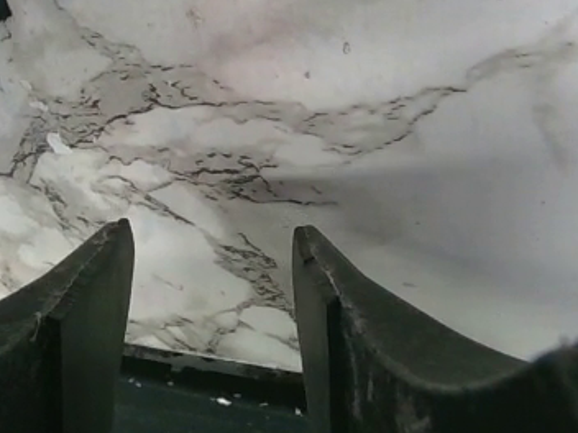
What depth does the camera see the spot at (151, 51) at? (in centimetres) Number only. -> 15.6
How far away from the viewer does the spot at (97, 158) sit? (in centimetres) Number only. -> 18.1
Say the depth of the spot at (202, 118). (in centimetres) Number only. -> 15.9
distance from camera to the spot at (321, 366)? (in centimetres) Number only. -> 10.7
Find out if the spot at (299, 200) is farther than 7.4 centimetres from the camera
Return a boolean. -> True
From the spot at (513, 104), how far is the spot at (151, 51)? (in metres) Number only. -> 0.085
